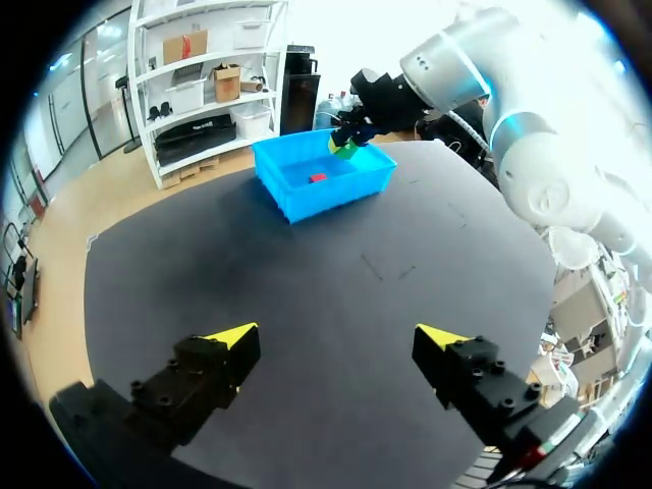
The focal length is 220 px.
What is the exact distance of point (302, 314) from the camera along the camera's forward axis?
0.837 feet

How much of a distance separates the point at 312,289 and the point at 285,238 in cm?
9.1

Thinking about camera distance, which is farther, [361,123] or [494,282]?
[494,282]

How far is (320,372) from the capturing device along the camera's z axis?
0.710 feet

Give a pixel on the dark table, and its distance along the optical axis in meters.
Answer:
(307, 286), 0.278 meters

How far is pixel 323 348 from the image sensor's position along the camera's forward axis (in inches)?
9.21

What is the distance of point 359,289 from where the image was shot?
0.945 ft

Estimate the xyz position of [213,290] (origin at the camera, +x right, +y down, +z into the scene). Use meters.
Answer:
(-0.162, 0.055, 0.248)

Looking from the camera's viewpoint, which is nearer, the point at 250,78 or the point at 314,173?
the point at 314,173

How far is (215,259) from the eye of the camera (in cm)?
27.5

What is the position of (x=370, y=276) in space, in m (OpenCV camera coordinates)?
(0.049, 0.039, 0.302)

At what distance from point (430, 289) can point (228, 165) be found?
5.741 ft

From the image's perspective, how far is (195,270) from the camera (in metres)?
0.258

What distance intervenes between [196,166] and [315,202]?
163.2cm

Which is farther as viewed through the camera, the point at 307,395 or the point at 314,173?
the point at 314,173

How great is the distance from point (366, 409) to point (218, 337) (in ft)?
0.672

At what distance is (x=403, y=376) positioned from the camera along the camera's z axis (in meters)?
0.225

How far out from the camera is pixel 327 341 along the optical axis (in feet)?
0.786
